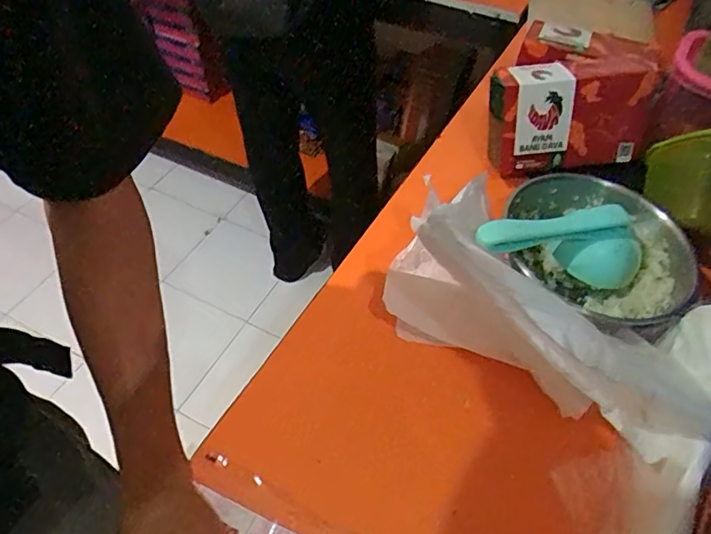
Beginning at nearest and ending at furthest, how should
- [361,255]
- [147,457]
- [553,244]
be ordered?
[147,457], [553,244], [361,255]

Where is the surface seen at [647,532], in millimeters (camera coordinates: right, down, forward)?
(234, 213, 426)

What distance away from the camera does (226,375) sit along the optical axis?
162.1 cm

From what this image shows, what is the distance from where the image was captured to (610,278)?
548mm

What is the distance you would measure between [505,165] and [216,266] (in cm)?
134.9

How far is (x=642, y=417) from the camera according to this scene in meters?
0.36

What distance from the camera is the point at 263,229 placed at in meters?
1.87

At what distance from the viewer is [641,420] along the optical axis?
363 millimetres

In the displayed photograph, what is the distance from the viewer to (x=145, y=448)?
39.2 cm

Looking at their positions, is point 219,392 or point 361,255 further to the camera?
point 219,392

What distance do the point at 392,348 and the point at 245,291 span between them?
1.34 meters

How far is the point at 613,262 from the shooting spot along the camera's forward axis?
21.15 inches

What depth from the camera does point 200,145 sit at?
1.81 meters

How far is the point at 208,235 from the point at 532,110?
144.0 centimetres

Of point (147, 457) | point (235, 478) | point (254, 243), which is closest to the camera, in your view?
point (147, 457)

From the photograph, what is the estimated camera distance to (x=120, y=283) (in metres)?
0.40

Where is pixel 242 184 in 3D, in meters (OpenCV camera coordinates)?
(-0.422, -0.310, 1.986)

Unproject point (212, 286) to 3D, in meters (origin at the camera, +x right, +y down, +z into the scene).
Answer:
(-0.499, 0.068, 1.856)

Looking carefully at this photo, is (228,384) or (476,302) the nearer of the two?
(476,302)

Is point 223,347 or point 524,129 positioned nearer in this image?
point 524,129

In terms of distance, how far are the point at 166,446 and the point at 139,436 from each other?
0.02 metres

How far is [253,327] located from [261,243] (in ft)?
1.20

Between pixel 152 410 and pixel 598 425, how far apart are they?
369 mm
